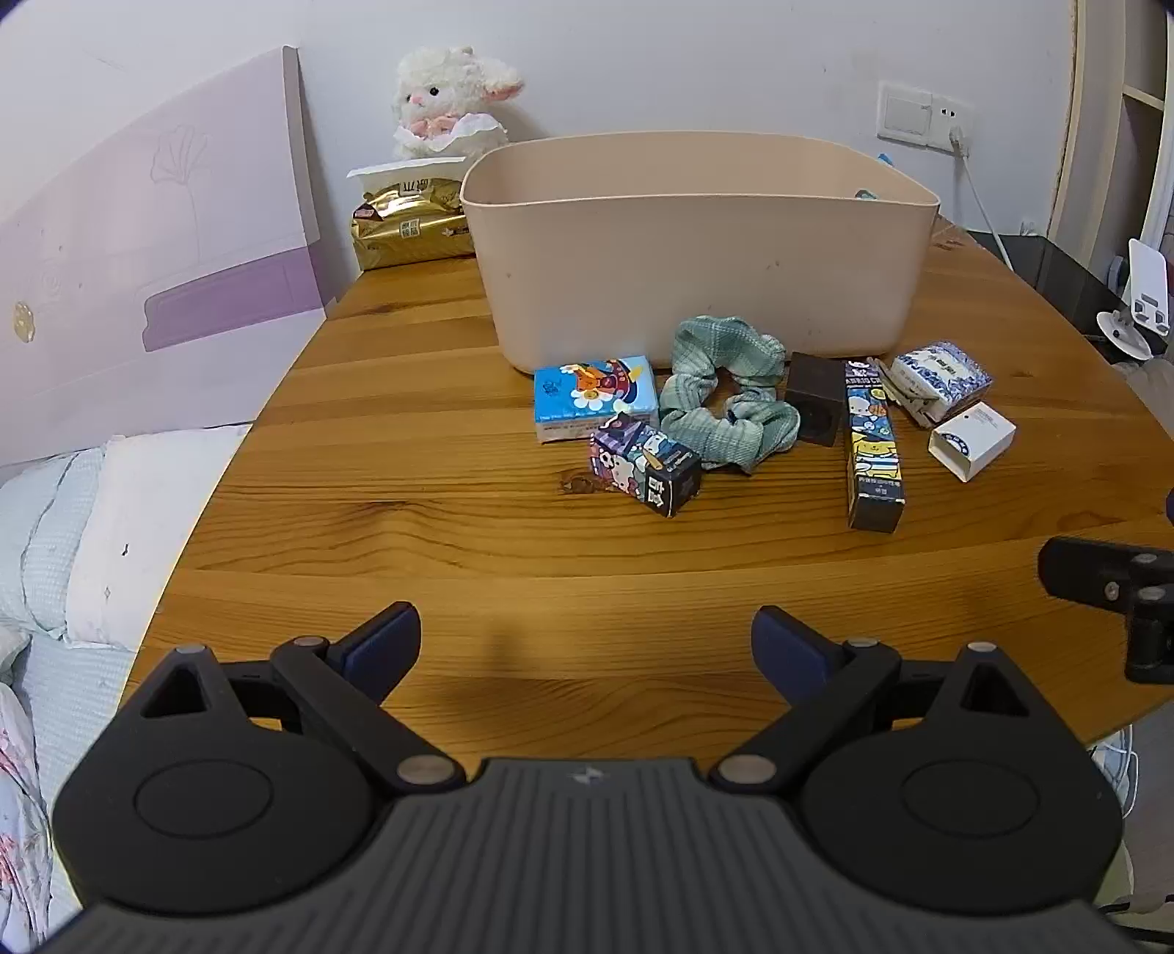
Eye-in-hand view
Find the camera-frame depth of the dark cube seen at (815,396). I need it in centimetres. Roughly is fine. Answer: 26
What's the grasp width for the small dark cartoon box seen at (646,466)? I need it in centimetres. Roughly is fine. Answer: 3
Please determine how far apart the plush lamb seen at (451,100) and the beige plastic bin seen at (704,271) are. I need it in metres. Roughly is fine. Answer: 0.44
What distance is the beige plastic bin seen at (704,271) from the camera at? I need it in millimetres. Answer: 271
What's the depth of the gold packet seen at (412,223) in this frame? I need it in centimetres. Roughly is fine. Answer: 48
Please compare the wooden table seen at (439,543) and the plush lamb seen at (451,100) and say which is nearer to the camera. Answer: wooden table
